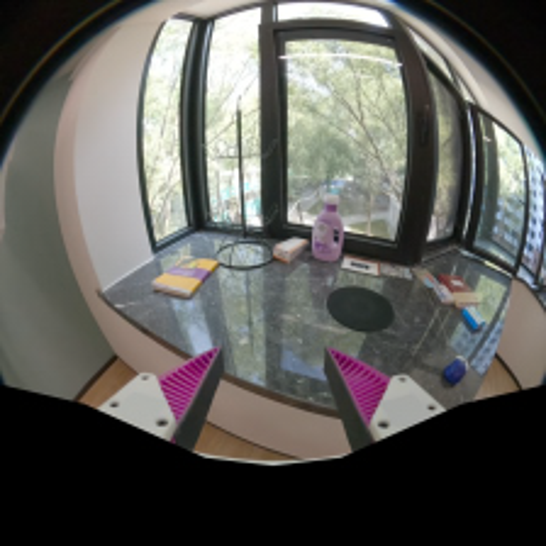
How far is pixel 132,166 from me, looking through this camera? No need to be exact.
26 inches
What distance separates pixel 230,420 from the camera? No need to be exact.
31 inches
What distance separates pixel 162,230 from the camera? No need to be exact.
39 inches
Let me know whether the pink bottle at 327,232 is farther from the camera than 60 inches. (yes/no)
No
